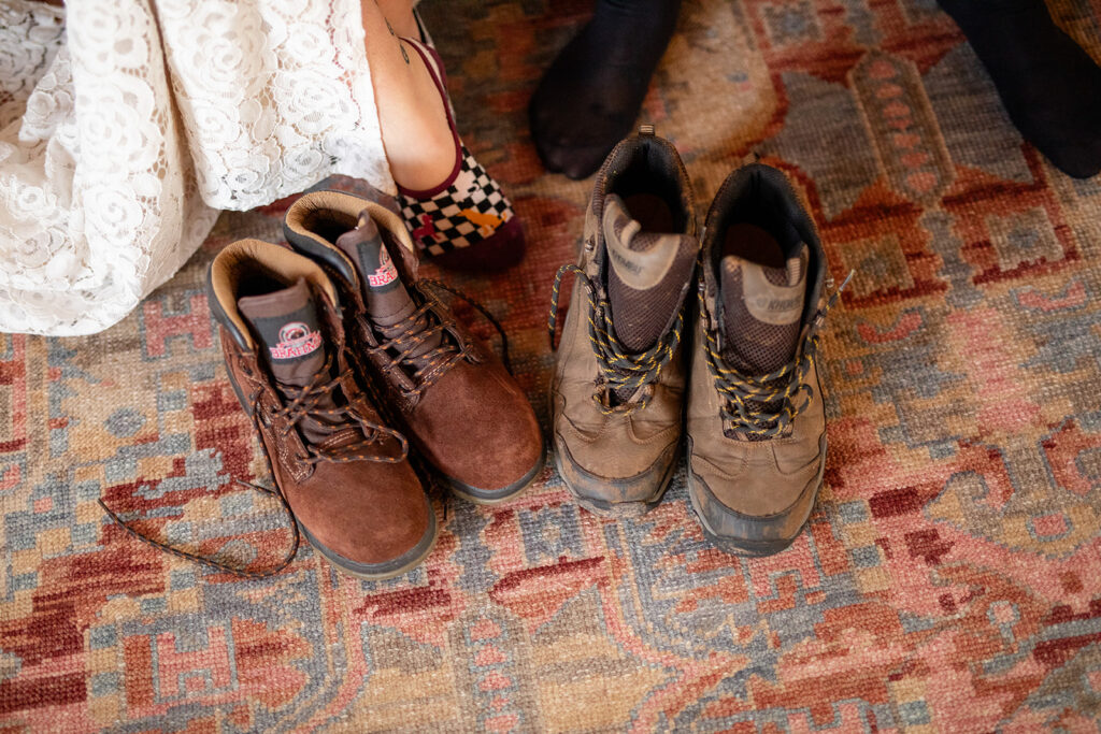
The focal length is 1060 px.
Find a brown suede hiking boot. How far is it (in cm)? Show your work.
Position in the image: (758, 369)
Edges: (751, 553), (761, 168)
Span in the image = sqrt((761 - 751)**2 + (553 - 168)**2) = 385 px
Real span ~ 28.0 cm
Depth = focal length * real span / span in the image = 1060 * 28.0 / 385 = 77.1 cm
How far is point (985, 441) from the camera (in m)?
0.855
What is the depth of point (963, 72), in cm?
97.6
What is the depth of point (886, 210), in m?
0.929
